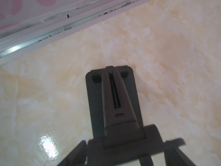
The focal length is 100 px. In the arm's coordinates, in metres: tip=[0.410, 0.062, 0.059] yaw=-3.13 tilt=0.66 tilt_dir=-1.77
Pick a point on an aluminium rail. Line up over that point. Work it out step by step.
Aluminium rail: pixel (32, 39)
Spot straight below the gripper: (118, 133)
Error right in the picture ≈ -0.140 m
Error up in the picture ≈ 0.138 m
Picture right, in the arm's axes = (cos(yaw), sin(yaw)) = (cos(-3.13), sin(-3.13)) = (-1.000, -0.012)
Picture up, in the arm's axes = (-sin(yaw), cos(yaw)) = (0.012, -1.000)
Move = error right × picture right + error up × picture up = -0.140 × (-1.000, -0.012) + 0.138 × (0.012, -1.000) = (0.142, -0.136) m
Goal = tip + move = (0.410, 0.062) + (0.142, -0.136) = (0.552, -0.074) m
Distance to move = √(0.142² + (-0.136)²) = 0.197 m
Lined up to begin with (within 0.02 m)? 0.197 ≥ 0.02, so no
